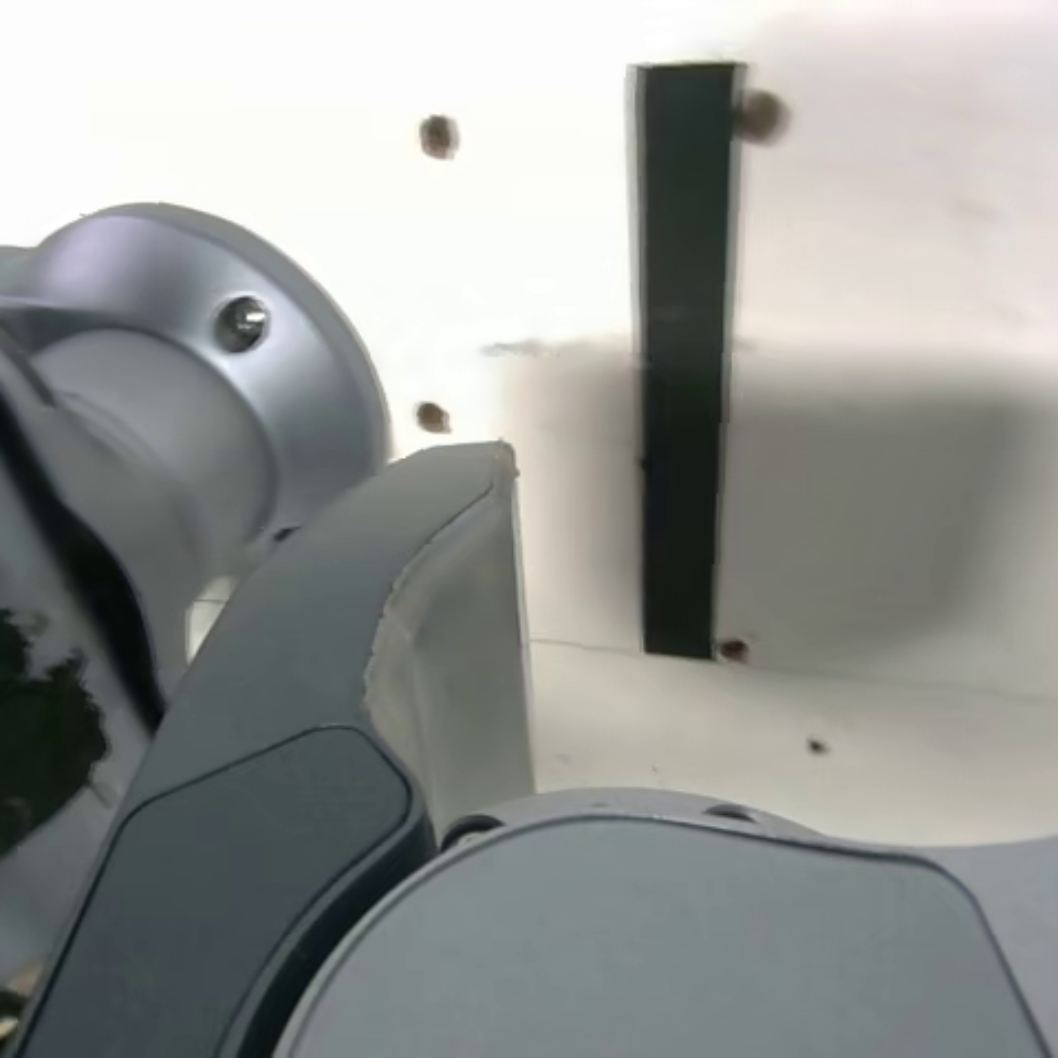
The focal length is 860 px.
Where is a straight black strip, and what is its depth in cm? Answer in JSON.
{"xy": [684, 104], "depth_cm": 16.2}
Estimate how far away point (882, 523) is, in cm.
20.3
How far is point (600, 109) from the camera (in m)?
0.166
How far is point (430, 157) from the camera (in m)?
0.180
